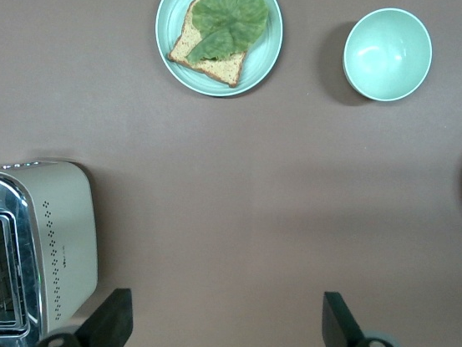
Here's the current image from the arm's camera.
Would turning the camera to the left make the green bowl seen at (388, 49) drift toward the edge of the frame?
=> Yes.
If the image centre were the origin and the x-axis pointed left, would the green bowl seen at (388, 49)'s x value be negative or positive?
=> Negative.
